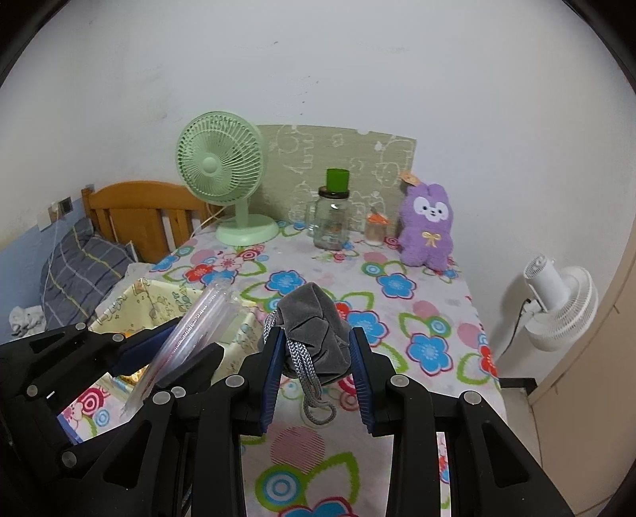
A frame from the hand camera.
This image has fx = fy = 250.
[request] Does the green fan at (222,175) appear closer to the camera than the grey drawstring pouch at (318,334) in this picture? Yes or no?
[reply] No
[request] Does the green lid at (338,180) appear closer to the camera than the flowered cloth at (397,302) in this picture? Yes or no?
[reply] No
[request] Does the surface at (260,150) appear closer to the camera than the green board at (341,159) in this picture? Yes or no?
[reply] Yes
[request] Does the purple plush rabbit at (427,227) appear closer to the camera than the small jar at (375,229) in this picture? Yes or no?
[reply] Yes
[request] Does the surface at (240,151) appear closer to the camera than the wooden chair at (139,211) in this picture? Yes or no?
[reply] Yes
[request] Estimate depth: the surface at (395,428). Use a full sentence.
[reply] The depth of the surface at (395,428) is 0.063 m.
